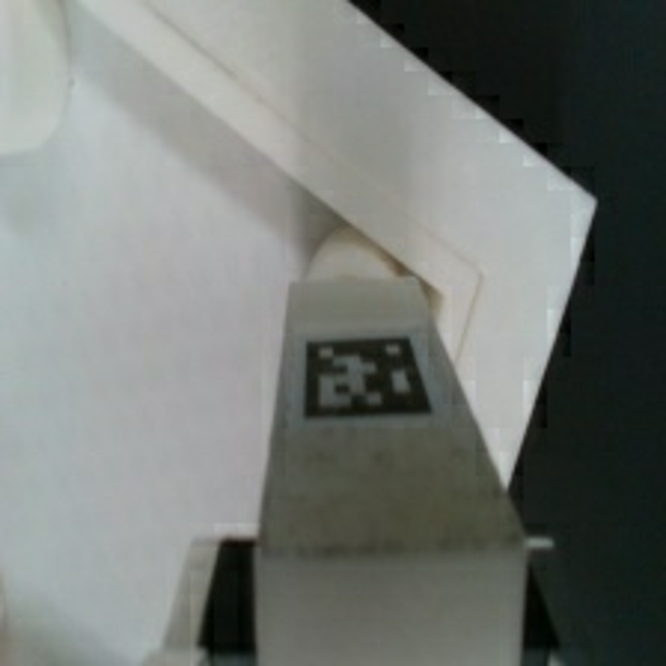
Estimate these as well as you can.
### Quick one: the surface at (x=566, y=340) or the surface at (x=489, y=221), which is farther out from the camera? Tell me briefly.
The surface at (x=566, y=340).

### How far away does the panel at (x=179, y=298) sit from the point where this was shot, in mm? Roughly is fine. Tell me briefly.
The depth is 154 mm.

### Tell me how far into the scene the surface at (x=527, y=444) sits, measured from the camera. Give it in mm. Roughly is fine. Tell me briefly.
About 152 mm.

### How far away from the viewer does the surface at (x=599, y=322) sit, in mm? Roughly is fine. Tell me briefly.
Depth: 144 mm.

### Estimate the true distance between the surface at (x=99, y=221) and the surface at (x=527, y=444). Give it in mm. Roughly is fine. Tell me briefly.
144 mm

### Depth to the surface at (x=99, y=221), please. Give it in mm. Roughly is fine. Tell me briefly.
Roughly 153 mm from the viewpoint.

